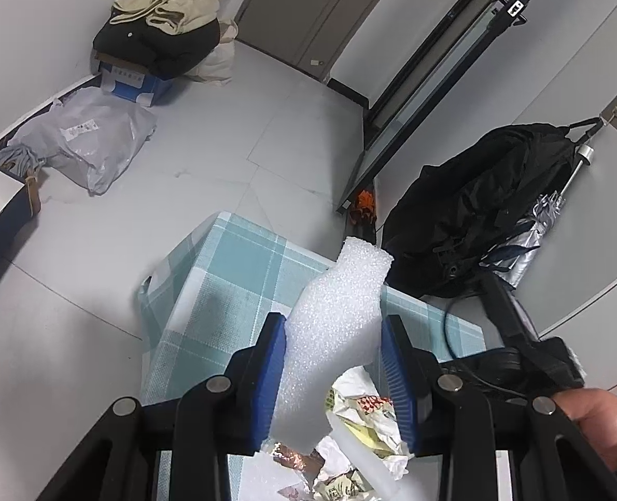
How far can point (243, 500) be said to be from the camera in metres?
0.182

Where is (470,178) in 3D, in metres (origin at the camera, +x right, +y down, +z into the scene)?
(0.302, -0.136, 0.535)

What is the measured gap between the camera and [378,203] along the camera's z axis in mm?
1219

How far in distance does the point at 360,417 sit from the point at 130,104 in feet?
3.478

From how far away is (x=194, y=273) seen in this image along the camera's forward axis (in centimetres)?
28.5

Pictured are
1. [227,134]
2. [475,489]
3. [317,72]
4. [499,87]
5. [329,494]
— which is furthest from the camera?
[317,72]

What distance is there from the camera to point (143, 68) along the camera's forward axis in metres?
0.825

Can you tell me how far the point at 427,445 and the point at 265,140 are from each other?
134.8cm

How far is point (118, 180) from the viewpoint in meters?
0.787

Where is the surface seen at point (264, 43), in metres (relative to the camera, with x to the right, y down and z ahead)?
(-0.359, -1.543, 2.015)

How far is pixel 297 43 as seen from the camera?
1994 millimetres

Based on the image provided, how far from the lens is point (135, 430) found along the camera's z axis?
0.059 metres

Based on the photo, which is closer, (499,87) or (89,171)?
(89,171)

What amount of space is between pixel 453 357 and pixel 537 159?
0.352 m

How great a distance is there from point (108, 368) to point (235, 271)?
0.452 metres

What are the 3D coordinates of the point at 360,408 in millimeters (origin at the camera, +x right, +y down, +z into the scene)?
(42, 135, 246)

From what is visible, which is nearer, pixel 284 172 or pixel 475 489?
pixel 475 489

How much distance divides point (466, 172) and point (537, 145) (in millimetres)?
159

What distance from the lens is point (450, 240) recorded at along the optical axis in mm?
534

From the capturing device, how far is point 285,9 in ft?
5.939

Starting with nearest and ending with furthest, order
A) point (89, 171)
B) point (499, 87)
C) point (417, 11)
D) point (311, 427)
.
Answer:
point (311, 427) < point (89, 171) < point (499, 87) < point (417, 11)

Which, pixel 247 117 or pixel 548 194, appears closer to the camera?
pixel 548 194

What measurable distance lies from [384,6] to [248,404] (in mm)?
2432
